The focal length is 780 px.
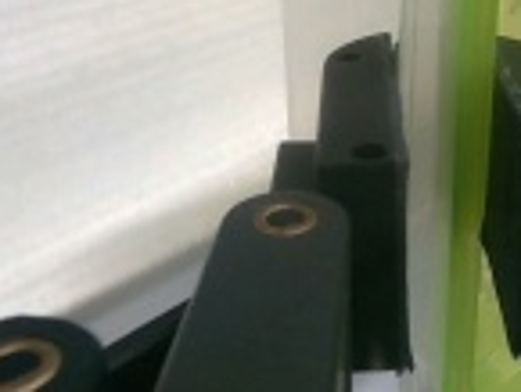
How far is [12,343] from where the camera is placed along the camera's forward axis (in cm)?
6.7

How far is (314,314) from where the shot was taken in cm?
6.4

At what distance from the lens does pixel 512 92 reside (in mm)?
91

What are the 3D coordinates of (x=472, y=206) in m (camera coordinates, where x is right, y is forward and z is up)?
(0.027, 0.098, -0.001)

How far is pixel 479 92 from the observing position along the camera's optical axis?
94mm

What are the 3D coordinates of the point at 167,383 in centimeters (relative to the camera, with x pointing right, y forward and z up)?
(-0.6, 6.0, -1.3)

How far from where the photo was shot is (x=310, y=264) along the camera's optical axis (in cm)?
7.1

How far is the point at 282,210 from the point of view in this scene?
7.9 cm

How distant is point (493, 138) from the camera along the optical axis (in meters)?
0.094

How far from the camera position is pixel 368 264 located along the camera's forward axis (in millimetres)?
85

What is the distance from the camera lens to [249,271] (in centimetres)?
7.1
